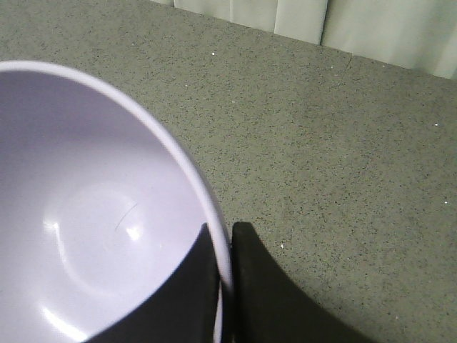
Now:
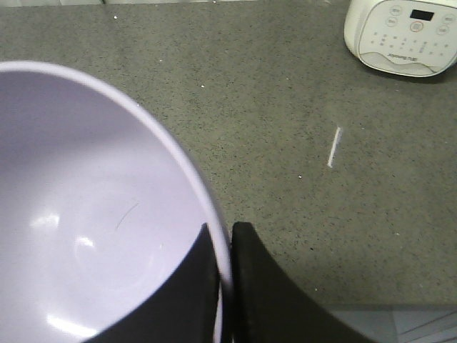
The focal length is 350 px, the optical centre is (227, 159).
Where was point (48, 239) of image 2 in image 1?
moved
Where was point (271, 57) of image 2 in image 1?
out of view
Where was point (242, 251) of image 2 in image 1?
on the gripper
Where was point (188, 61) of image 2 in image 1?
[415, 159]
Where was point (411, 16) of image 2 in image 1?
out of view
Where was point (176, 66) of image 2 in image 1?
[399, 160]
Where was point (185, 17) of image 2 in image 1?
[419, 93]
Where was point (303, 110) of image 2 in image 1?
out of view
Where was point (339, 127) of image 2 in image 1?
out of view
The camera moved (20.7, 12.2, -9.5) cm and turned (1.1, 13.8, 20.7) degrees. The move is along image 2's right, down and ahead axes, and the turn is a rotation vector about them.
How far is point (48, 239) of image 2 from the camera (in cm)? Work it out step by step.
Match in image 1: it moved, so can't triangulate
Depth by eye ≈ 16.1 cm
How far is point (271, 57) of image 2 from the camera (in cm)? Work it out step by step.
Match in image 1: out of view, so can't triangulate
Depth by eye ≈ 67.0 cm
